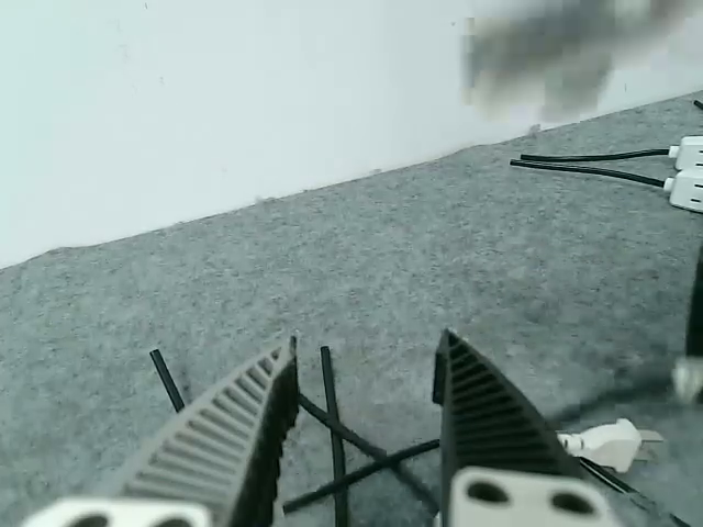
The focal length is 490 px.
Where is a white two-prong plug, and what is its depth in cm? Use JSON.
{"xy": [613, 445], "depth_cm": 22.8}
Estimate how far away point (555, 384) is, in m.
0.279
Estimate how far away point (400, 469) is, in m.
0.247
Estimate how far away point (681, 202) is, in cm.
40.6
